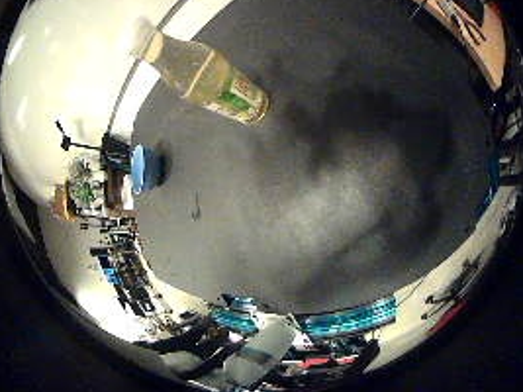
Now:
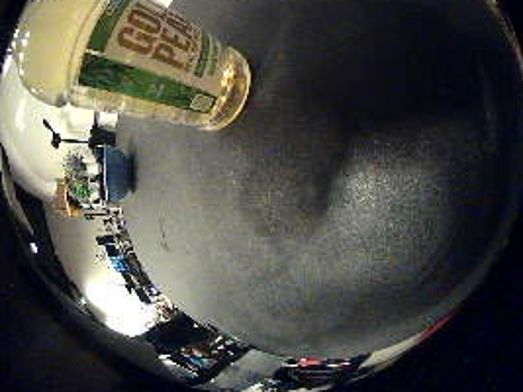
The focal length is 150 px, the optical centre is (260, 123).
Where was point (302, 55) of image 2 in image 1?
[288, 92]
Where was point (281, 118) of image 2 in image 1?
[279, 118]
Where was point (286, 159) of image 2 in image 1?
[282, 134]
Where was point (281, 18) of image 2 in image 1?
[279, 73]
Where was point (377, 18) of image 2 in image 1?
[320, 74]
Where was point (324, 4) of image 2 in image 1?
[299, 67]
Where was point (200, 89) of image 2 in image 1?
[250, 105]
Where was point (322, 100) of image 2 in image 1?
[295, 110]
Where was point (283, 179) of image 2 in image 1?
[281, 142]
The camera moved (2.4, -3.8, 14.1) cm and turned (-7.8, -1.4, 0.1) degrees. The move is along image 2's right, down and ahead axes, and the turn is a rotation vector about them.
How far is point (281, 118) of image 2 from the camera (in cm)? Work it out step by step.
In image 1: (279, 118)
Lens distortion: small
With the camera's turn undone = (279, 118) rotated by (7.8, 1.4, -0.1) degrees = (283, 97)
Shift in y = 97 − 118 = -21 px
Pixels from centre = 97 − 123 = -26 px
Depth = (focal length × move down − pixels from centre × move ahead) ÷ shift = (150 × (-3.8) − (-26) × 14.1) ÷ (-21) = (-570 − (-366.6)) ÷ (-21) = -203.4 ÷ (-21) = 9.7 cm
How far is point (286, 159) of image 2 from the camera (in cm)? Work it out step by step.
In image 1: (282, 134)
Lens distortion: small
With the camera's turn undone = (282, 134) rotated by (7.8, 1.4, -0.1) degrees = (286, 114)
Shift in y = 114 − 159 = -45 px
Pixels from centre = 114 − 123 = -9 px
Depth = (focal length × move down − pixels from centre × move ahead) ÷ shift = (150 × (-3.8) − (-9) × 14.1) ÷ (-45) = (-570 − (-126.9)) ÷ (-45) = -443.1 ÷ (-45) = 9.8 cm
